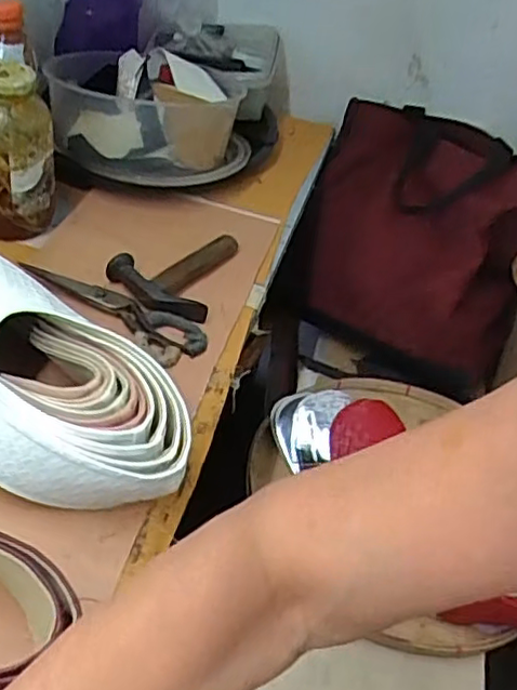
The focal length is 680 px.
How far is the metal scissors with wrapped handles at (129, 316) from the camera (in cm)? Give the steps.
Endpoints: (18, 265), (207, 341)
Physical size ≈ 20.4 cm
Size in pixels = √((207 − 18)² + (341 − 265)²) = 204 px
Depth = focal length × physical size ÷ size in pixels = 680 × 20.4 ÷ 204 = 68.0 cm
